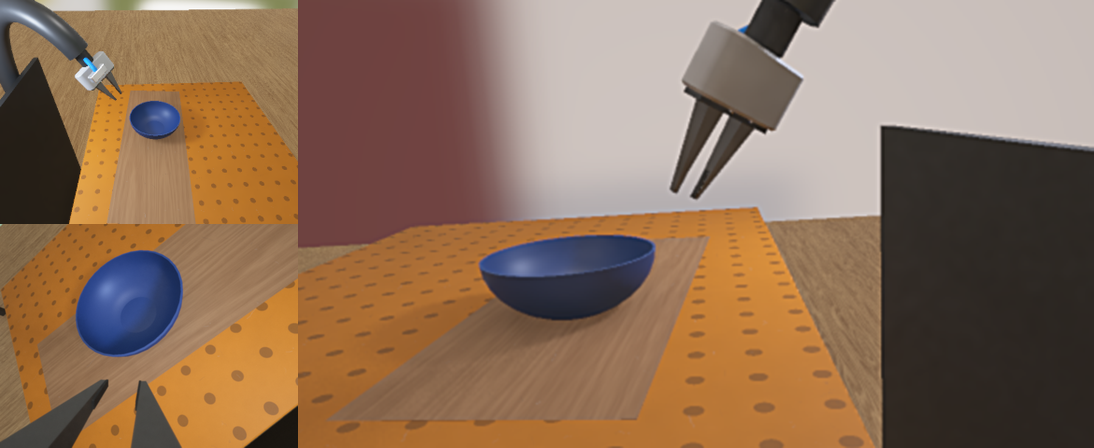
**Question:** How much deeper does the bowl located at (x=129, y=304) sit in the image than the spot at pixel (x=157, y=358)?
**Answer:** About 5.2 centimetres.

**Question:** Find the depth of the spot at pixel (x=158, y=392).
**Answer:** About 23.8 centimetres.

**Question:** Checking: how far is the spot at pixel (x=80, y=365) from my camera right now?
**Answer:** About 30.6 centimetres.

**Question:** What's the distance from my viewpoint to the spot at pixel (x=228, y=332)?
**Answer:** About 23.1 centimetres.

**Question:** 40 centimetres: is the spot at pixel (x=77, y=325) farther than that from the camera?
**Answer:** No.

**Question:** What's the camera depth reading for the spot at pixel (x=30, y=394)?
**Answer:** About 32.9 centimetres.

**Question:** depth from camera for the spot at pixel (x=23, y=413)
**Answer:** About 133.1 centimetres.

